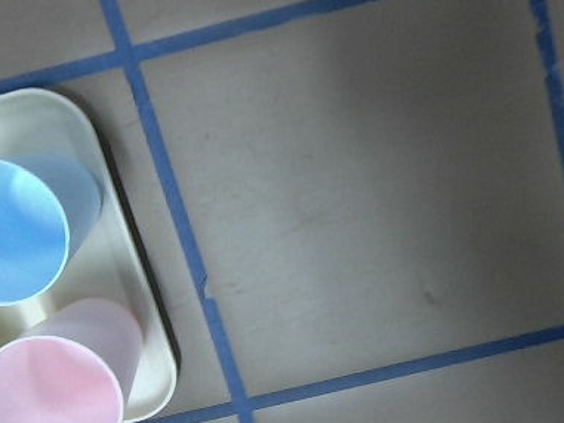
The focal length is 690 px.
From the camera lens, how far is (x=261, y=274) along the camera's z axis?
1.269 feet

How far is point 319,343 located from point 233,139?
0.13 meters

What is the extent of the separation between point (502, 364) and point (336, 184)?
14.6 cm

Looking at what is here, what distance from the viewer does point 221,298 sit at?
1.285ft

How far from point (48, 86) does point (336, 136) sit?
0.507 feet

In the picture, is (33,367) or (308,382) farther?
(308,382)

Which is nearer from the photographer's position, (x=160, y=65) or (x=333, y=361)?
(x=160, y=65)

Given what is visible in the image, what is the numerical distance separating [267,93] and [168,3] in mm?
67

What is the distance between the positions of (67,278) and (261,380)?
0.410 ft

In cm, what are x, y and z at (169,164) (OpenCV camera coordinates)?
(-6.0, -2.5, 37.4)

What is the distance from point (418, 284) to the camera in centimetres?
38.6

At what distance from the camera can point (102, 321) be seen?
0.38 meters

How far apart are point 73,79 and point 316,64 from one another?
0.419ft

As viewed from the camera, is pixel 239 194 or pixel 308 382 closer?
pixel 239 194

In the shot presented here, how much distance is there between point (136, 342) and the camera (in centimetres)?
38.9

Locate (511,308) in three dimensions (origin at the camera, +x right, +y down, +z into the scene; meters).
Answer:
(0.132, 0.056, 0.388)

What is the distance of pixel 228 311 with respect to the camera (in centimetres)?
39.3

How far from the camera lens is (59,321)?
370 millimetres

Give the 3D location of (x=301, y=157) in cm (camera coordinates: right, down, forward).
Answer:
(1.0, -2.9, 37.0)

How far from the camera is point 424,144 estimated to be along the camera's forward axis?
36.6 cm

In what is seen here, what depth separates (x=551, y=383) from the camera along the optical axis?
1.310ft
